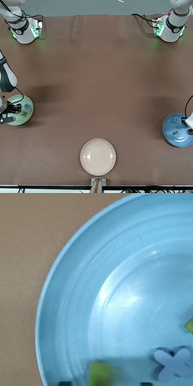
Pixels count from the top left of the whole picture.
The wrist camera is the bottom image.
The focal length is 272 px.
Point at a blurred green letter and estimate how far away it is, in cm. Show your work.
Location: (100, 379)
Opposite edges: (88, 378), (113, 381)
Size in pixels = sqrt((113 - 88)^2 + (381 - 378)^2) = 25 px
True size: about 1.9 cm
Depth = focal length * true size / size in pixels = 272 * 1.9 / 25 = 20.7 cm
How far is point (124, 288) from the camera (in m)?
0.193
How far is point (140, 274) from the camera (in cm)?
19.1
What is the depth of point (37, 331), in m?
0.181
